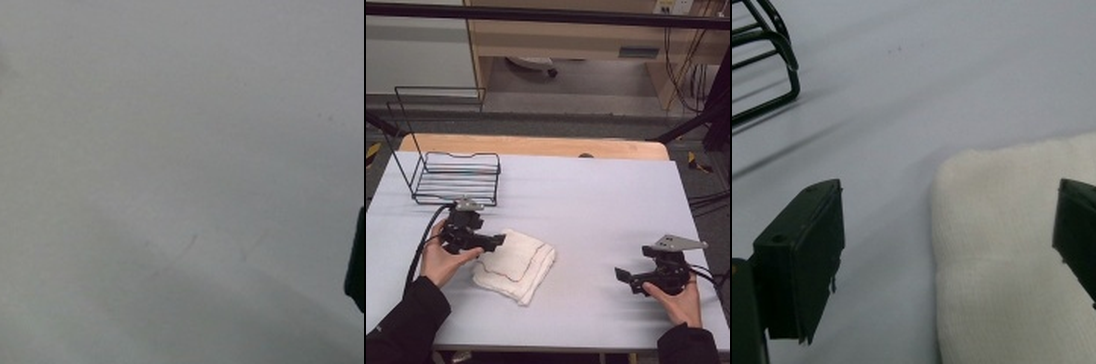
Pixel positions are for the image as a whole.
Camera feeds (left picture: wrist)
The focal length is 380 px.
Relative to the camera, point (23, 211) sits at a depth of 15.5cm.
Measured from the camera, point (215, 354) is 11.8cm away.
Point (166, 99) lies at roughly 18.9cm from the camera.
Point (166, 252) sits 14.0cm from the camera.
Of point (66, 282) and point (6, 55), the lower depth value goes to point (66, 282).
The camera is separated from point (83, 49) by 22.1cm.
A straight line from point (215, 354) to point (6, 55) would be 20.8cm long.
